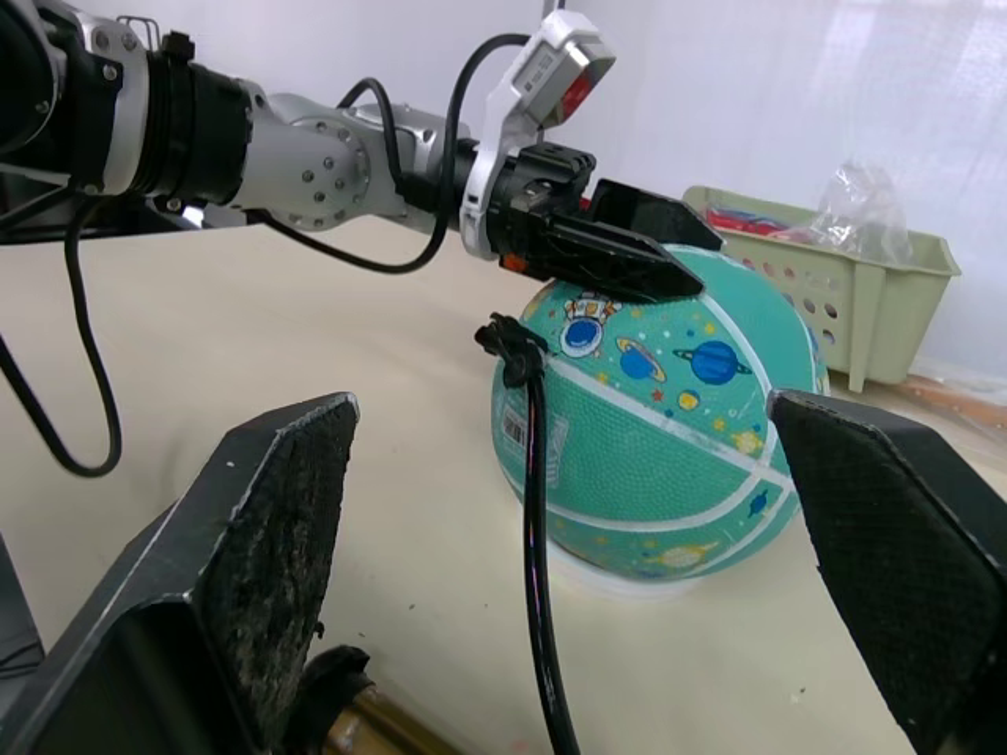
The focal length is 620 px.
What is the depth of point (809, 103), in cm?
76.8
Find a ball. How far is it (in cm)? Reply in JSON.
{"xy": [669, 483], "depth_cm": 26.7}
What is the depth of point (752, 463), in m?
0.263
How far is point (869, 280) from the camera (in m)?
0.514
